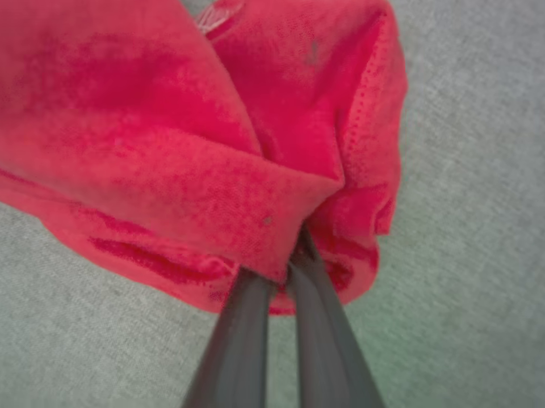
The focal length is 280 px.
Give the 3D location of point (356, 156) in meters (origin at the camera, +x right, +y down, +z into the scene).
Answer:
(0.028, -0.016, 0.090)

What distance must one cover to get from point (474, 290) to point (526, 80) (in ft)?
0.27

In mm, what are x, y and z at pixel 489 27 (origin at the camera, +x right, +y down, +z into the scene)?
(83, -67, 99)

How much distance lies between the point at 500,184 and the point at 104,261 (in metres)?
0.15

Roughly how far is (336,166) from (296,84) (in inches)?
1.29

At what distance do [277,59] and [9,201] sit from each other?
11.3 cm

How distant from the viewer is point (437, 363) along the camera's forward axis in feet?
0.32

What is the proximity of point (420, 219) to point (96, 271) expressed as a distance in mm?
120

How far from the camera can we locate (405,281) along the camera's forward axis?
0.318ft

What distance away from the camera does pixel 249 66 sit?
0.10m

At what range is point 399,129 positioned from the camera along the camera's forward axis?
9.8 centimetres

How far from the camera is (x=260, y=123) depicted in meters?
0.10

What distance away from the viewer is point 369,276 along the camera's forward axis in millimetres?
94

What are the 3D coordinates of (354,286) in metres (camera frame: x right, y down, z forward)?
(0.028, 0.028, 0.094)

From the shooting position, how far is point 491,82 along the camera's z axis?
0.320 feet

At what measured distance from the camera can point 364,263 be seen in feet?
0.31

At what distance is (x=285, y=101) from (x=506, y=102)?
3.23 inches

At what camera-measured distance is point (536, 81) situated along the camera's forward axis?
0.10 meters
